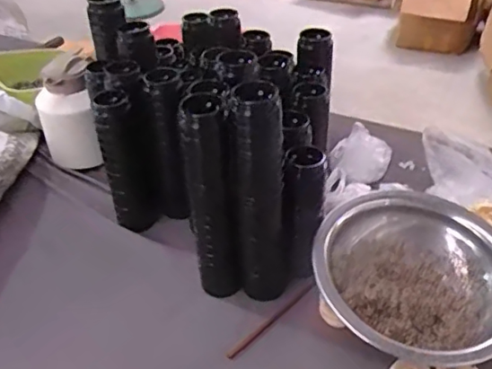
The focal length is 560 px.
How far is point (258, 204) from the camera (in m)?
0.788
